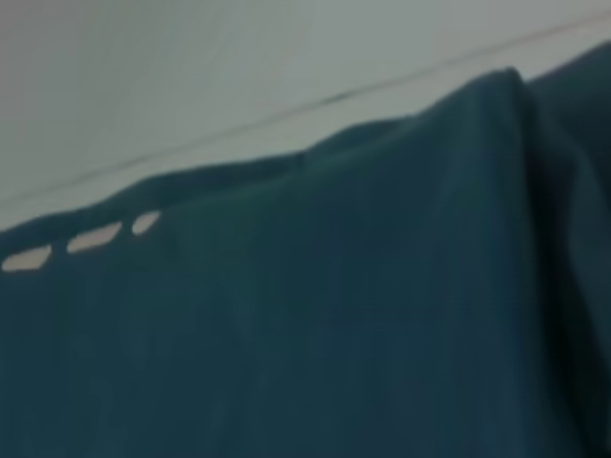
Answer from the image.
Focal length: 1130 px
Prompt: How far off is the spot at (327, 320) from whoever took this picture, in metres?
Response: About 0.383m.

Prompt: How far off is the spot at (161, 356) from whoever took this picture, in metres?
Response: About 0.420m.

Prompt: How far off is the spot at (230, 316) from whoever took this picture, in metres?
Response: About 0.412m.

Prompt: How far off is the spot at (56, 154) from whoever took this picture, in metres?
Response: About 0.575m.

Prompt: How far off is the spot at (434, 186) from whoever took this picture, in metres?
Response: About 0.392m.

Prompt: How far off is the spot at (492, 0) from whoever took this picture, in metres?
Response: About 0.452m.

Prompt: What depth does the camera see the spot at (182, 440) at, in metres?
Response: About 0.386m.

